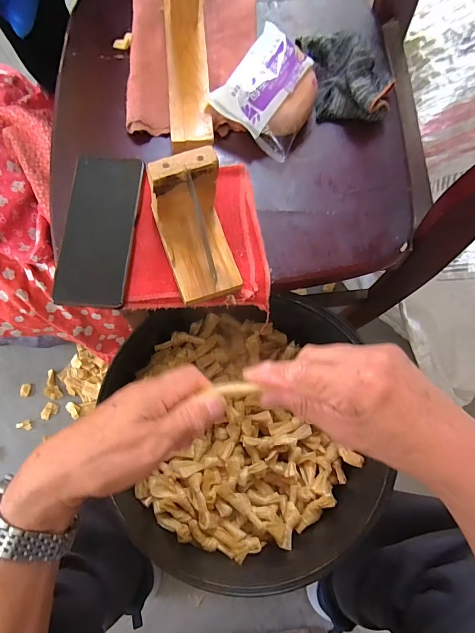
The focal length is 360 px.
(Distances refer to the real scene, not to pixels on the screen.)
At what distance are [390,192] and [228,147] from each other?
0.616ft

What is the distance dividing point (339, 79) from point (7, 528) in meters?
0.53

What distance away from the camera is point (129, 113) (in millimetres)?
422

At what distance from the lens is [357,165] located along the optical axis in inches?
17.32

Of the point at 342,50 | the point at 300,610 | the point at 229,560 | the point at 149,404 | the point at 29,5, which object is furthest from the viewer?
the point at 300,610

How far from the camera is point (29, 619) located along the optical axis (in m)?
0.20

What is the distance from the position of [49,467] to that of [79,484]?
2.2 cm

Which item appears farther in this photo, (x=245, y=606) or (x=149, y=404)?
(x=245, y=606)

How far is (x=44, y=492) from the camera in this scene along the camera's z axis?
197 millimetres

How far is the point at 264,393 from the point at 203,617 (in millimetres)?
632

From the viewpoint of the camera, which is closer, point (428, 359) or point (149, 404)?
point (149, 404)

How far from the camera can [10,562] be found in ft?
0.61

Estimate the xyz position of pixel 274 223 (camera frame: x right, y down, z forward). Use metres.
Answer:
(0.036, -0.095, 0.402)

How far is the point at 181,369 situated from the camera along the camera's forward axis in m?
0.27

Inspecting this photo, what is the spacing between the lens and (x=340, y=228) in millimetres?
410

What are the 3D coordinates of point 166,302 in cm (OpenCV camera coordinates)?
(-7.6, -1.2, 37.0)

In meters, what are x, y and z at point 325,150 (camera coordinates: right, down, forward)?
(0.095, -0.184, 0.447)

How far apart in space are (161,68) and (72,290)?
28.5cm

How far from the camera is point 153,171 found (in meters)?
0.31

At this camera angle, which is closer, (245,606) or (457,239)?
(457,239)

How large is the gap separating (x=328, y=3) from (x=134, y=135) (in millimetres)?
300

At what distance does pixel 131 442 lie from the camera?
215 millimetres

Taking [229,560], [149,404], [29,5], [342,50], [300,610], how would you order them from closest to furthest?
[149,404] < [229,560] < [342,50] < [29,5] < [300,610]
